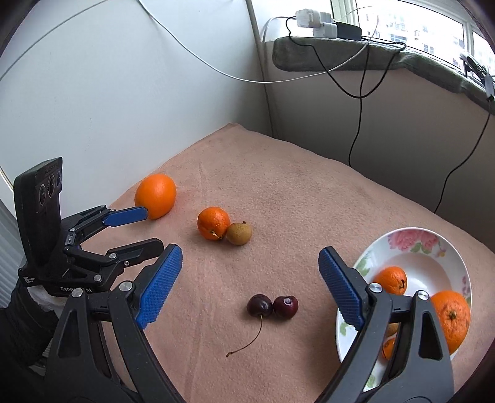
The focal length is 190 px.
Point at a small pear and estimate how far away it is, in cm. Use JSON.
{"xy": [239, 232], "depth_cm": 21.4}
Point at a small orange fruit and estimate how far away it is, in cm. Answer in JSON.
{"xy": [157, 191], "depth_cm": 25.7}
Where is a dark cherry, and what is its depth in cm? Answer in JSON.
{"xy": [286, 307], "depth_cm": 15.0}
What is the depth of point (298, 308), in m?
0.159
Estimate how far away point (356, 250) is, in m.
0.185
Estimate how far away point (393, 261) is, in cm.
14.8
